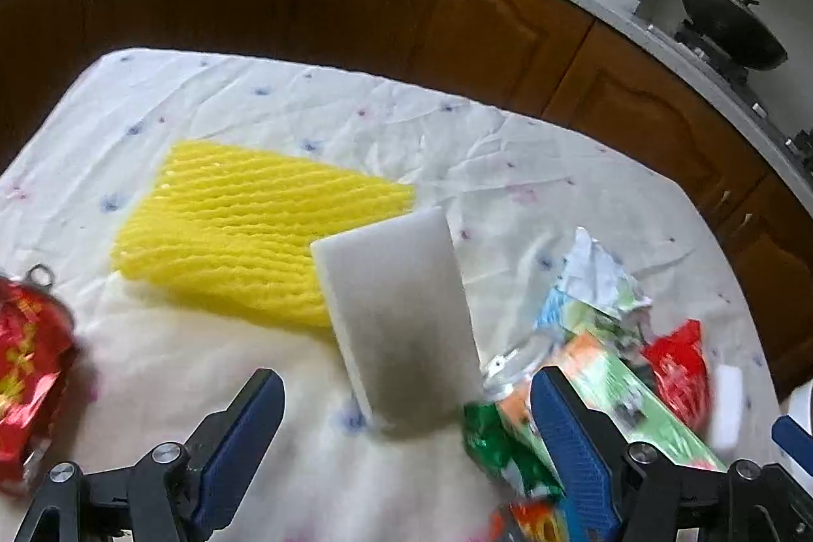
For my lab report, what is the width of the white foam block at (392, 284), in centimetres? 5.0
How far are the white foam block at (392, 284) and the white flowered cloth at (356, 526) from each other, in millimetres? 98
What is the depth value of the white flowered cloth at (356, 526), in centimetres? 13.5
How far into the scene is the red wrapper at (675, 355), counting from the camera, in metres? 0.171
